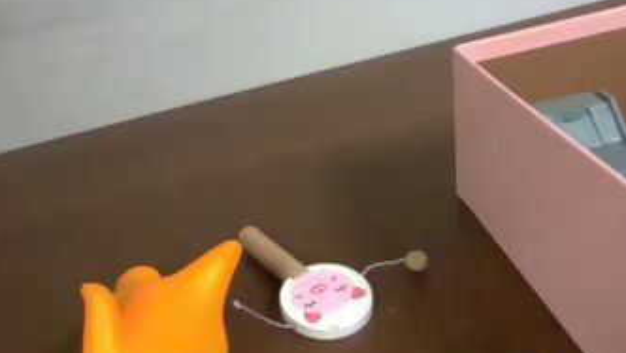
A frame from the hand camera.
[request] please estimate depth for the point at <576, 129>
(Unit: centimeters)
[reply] 32.7
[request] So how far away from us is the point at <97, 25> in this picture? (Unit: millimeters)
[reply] 558
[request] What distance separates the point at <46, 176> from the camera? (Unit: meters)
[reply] 0.529
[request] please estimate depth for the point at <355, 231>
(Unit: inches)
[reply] 15.7
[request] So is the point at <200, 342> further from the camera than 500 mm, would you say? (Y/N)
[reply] N
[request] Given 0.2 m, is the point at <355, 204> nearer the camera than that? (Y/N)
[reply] N
